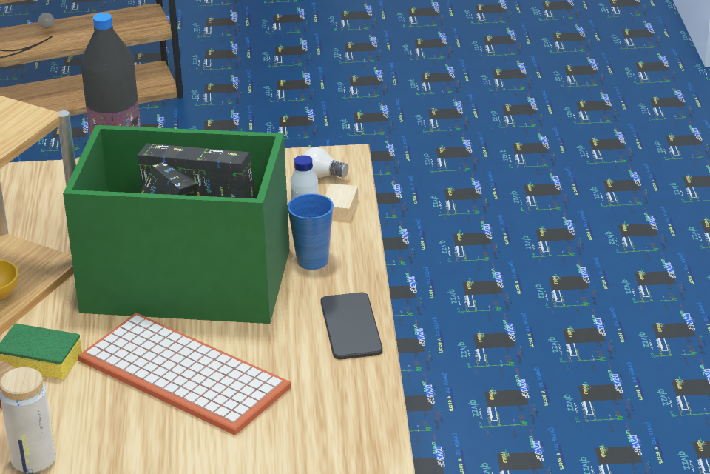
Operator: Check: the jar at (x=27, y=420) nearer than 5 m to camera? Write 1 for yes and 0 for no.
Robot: 1
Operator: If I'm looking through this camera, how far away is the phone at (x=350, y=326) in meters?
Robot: 2.67
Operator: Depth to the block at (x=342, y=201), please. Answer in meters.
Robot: 2.92
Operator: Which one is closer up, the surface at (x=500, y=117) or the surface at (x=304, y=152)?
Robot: surface at (x=304, y=152)
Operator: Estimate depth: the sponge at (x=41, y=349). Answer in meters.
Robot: 2.59
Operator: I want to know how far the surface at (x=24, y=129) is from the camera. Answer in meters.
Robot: 2.63
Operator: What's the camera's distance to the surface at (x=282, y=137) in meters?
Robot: 2.72
